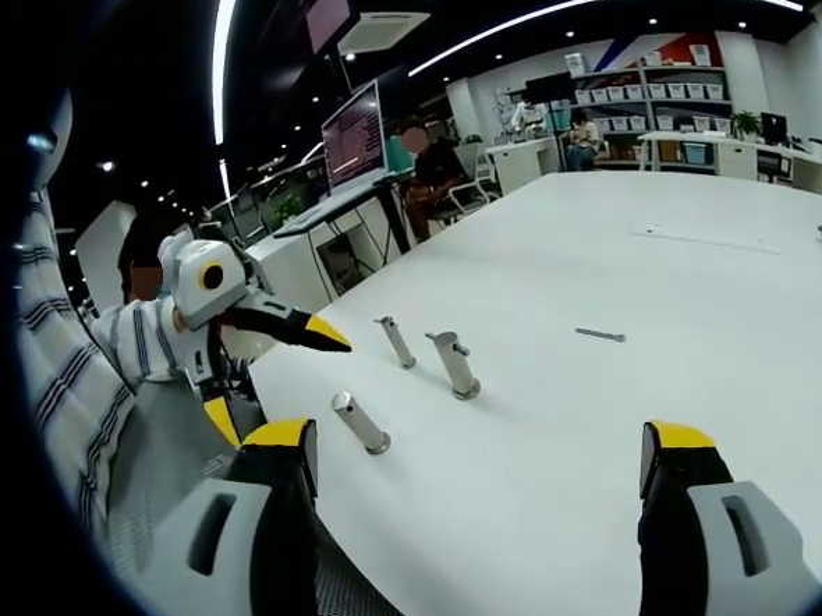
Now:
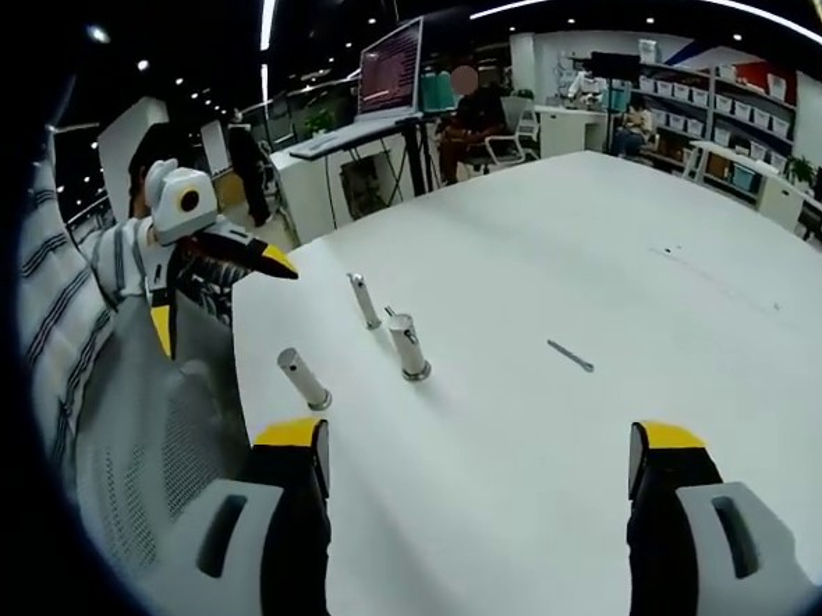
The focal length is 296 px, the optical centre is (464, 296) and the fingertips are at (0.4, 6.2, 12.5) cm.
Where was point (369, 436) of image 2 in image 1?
[440, 460]
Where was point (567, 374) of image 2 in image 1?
[602, 352]
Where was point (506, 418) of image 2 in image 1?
[564, 402]
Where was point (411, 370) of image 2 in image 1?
[463, 388]
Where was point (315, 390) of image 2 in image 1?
[373, 434]
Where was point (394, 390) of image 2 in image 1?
[450, 411]
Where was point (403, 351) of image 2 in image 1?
[452, 371]
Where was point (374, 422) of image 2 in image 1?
[440, 446]
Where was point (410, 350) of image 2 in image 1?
[459, 367]
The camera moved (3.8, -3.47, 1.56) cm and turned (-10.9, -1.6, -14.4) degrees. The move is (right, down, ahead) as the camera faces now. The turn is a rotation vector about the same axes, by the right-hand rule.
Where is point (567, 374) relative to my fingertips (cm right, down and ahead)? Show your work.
In image 1: (602, 352)
Lens distortion: small
Without the rotation = (602, 352) rotated by (10.9, 1.6, 14.4) degrees = (597, 329)
Shift in y = 329 - 374 = -45 px
Pixels from centre = 329 - 296 = 33 px
Depth = (focal length * move down - pixels from centre * move ahead) / shift = (296 * (-3.47) - 33 * 1.56) / (-45) = (-1027.12 - 51.48) / (-45) = -1078.6 / (-45) = 24.0 cm
Right of the camera ≈ 8.9 cm
Down from the camera ≈ 6.8 cm
From the fingertips = (right, down, depth) - fingertips = (8.9, 6.8, 24.0) - (0.4, 6.2, 12.5) = (8.5, 0.6, 11.5) cm
Is that point where the fingertips would close? no
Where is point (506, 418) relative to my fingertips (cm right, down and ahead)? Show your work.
In image 1: (564, 402)
Lens distortion: small
Without the rotation = (564, 402) rotated by (10.9, 1.6, 14.4) degrees = (546, 364)
Shift in y = 364 - 418 = -54 px
Pixels from centre = 364 - 296 = 68 px
Depth = (focal length * move down - pixels from centre * move ahead) / shift = (296 * (-3.47) - 68 * 1.56) / (-54) = (-1027.12 - 106.08) / (-54) = -1133.2 / (-54) = 21.0 cm
Right of the camera ≈ 3.2 cm
Down from the camera ≈ 9.4 cm
From the fingertips = (right, down, depth) - fingertips = (3.2, 9.4, 21.0) - (0.4, 6.2, 12.5) = (2.8, 3.2, 8.5) cm
Is that point where the fingertips would close? no
